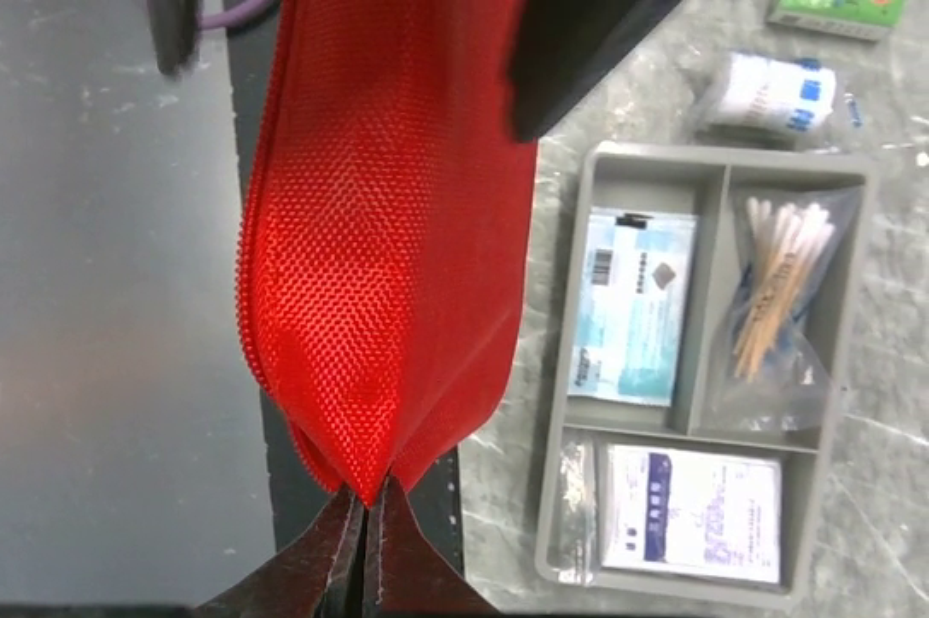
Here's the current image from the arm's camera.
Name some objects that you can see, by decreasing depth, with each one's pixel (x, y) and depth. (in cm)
blue white packet: [637, 267]; 37.1 cm
small clear plastic bag: [571, 553]; 37.0 cm
small clear plastic bag: [765, 374]; 36.4 cm
blue white packet: [666, 511]; 36.0 cm
gray divided tray: [704, 181]; 35.8 cm
white bandage roll: [757, 91]; 33.0 cm

